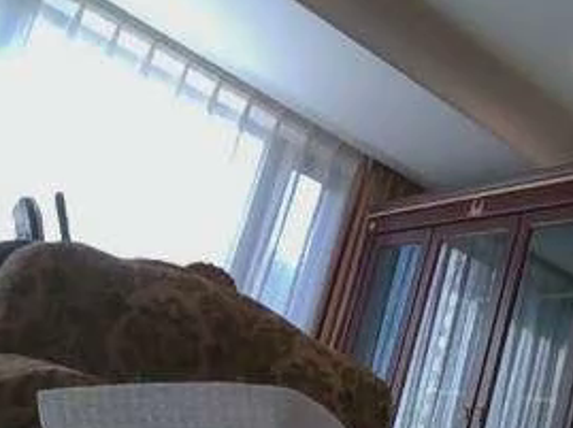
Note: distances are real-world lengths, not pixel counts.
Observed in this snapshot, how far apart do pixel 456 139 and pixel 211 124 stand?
116.0 centimetres

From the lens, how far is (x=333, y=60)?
358.1 centimetres

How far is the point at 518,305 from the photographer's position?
3222 millimetres

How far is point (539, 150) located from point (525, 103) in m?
0.231

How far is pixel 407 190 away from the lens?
14.967ft

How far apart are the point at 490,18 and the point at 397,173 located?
4.334 ft

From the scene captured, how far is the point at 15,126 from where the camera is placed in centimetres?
362.7

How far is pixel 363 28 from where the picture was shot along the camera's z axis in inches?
132.42

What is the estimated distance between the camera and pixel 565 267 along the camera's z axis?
122.20 inches

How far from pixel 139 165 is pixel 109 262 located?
2256mm

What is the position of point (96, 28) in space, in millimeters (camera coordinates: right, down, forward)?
(-833, -808, 3869)

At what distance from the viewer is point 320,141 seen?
4434mm

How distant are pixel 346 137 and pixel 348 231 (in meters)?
0.476

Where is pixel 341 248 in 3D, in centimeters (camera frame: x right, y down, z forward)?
(28.8, 18.0, 431.7)

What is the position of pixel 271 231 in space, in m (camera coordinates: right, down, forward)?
(-0.071, 0.091, 4.208)

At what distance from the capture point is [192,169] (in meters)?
4.019

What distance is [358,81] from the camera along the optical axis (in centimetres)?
369.0

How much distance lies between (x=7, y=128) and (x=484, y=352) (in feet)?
7.107
